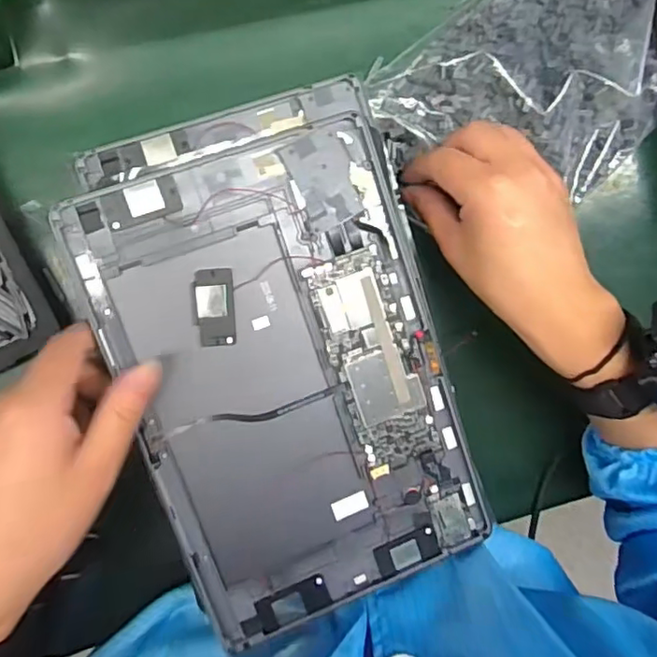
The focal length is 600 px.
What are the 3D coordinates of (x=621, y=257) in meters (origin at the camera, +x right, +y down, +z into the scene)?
(0.200, -0.049, 0.413)

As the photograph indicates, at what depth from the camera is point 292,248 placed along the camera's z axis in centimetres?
31.7

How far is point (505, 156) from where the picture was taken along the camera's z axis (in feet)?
1.054

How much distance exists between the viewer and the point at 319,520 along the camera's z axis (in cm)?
33.8

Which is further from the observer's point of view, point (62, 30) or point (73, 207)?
point (62, 30)

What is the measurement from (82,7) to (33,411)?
23.1 cm

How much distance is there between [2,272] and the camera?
13.23 inches

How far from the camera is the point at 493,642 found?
292mm

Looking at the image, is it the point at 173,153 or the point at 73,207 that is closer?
the point at 73,207

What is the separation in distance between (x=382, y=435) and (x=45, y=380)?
177 millimetres

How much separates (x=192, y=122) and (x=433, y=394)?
20.6 cm

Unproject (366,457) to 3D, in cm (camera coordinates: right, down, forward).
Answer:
(2.1, 7.2, 33.8)

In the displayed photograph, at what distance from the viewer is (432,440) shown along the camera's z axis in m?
0.346

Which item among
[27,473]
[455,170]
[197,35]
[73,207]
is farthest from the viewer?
[197,35]

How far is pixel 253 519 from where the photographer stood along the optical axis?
0.330 metres

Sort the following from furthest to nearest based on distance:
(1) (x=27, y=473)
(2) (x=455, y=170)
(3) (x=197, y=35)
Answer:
(3) (x=197, y=35)
(2) (x=455, y=170)
(1) (x=27, y=473)

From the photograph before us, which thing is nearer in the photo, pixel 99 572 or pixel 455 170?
pixel 455 170

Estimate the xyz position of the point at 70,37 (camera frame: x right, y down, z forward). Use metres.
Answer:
(-0.145, -0.164, 0.331)

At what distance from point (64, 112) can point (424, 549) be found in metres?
0.325

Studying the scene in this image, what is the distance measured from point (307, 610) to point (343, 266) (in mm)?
192

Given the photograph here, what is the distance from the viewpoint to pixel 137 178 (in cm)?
29.6

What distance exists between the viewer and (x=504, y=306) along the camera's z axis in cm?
33.3

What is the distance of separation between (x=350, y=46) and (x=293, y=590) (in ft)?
1.057
